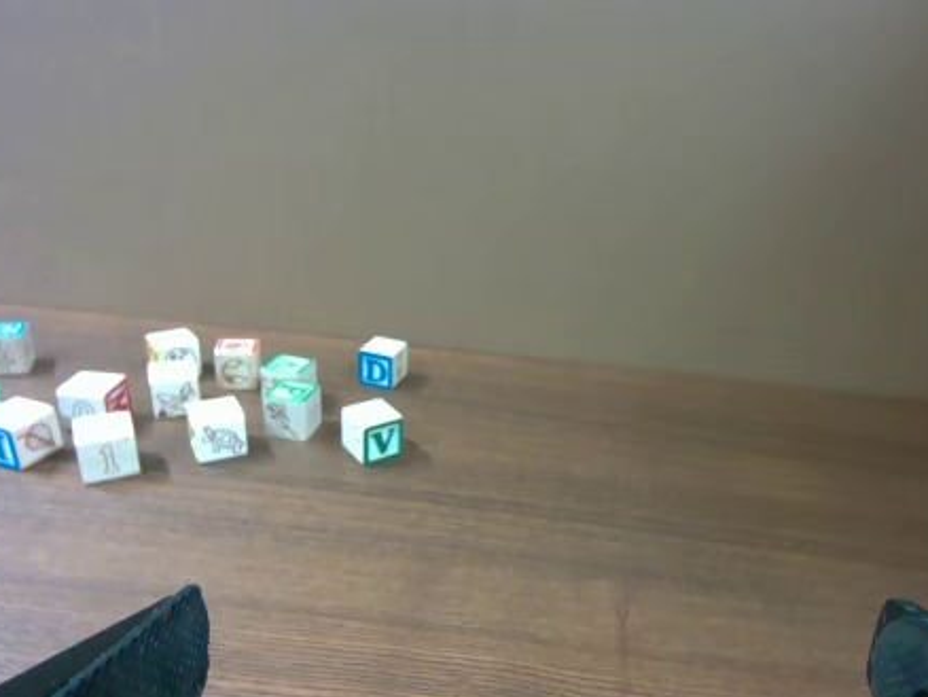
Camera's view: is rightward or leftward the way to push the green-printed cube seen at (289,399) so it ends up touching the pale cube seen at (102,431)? Leftward
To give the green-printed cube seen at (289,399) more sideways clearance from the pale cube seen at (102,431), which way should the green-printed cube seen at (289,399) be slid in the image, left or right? Right
